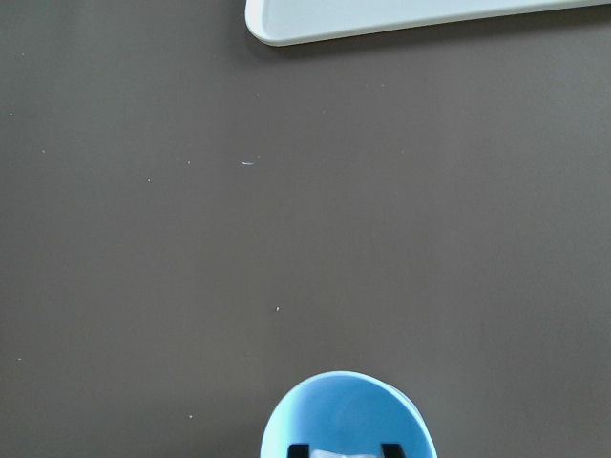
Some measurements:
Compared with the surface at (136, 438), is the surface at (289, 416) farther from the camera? nope
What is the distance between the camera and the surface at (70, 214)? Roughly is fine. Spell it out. thirty-eight centimetres
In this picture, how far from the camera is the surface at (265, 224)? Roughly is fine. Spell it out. thirty-two centimetres
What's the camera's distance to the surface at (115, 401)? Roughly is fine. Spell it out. thirty-two centimetres
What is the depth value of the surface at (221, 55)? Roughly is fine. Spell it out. thirty-seven centimetres
